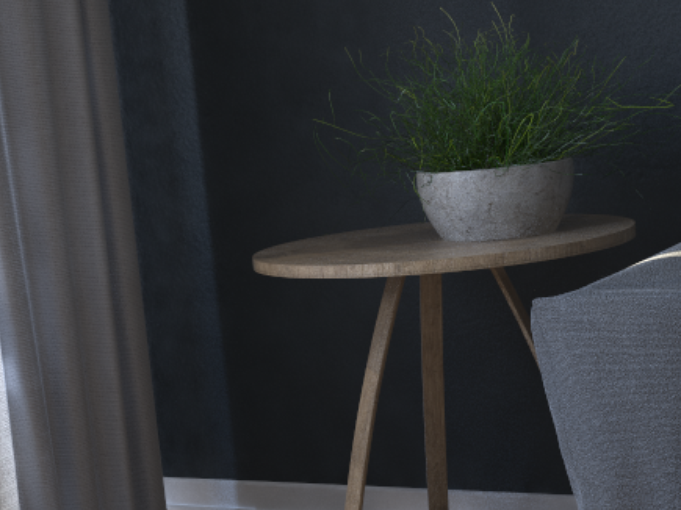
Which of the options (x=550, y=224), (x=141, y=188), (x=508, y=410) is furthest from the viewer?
(x=141, y=188)

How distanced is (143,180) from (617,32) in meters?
1.00

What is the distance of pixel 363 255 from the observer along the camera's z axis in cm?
207

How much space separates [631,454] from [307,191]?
1.25m

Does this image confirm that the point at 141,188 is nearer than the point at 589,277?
No

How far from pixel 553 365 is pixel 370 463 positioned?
1.16 meters

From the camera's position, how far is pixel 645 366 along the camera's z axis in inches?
62.5

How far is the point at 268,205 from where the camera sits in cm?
277

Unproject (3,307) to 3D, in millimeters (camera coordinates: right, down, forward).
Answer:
(-544, 84, 2205)

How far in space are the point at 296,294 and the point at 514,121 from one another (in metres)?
0.79

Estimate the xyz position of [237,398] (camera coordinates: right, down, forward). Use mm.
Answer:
(-214, 297, 2866)

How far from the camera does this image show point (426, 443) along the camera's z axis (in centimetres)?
248

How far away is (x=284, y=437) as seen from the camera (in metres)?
2.83

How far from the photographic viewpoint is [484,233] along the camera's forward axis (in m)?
2.10

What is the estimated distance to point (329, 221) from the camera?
2.72m

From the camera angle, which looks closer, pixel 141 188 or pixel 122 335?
pixel 122 335

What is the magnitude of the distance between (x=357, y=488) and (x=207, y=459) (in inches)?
32.8

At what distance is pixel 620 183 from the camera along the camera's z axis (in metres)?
2.49

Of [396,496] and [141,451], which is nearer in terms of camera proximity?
[141,451]

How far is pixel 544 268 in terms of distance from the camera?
8.41ft

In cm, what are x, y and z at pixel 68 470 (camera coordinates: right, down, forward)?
(-47, 37, 236)

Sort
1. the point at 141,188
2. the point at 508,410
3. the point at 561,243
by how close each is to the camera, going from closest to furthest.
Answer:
the point at 561,243 → the point at 508,410 → the point at 141,188

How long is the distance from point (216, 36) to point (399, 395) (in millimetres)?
794
